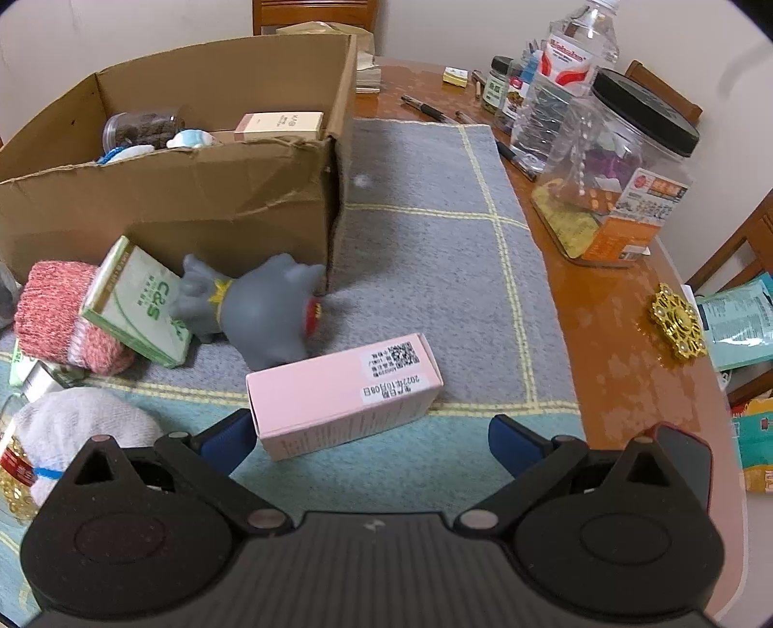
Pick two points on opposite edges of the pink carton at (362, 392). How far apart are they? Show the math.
Actual span ≈ 7.7 cm
Edge pixels: (254, 419), (440, 373)
Span in the image = √((440 − 254)² + (419 − 373)²) = 192 px
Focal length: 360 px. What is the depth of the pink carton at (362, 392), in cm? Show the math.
Distance = focal length × actual span ÷ span in the image = 360 × 7.7 ÷ 192 = 14.4 cm
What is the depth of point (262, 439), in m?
0.127
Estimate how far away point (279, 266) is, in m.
0.171
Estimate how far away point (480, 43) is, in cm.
84.7
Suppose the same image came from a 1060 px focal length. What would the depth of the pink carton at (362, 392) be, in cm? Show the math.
Distance = focal length × actual span ÷ span in the image = 1060 × 7.7 ÷ 192 = 42.5 cm
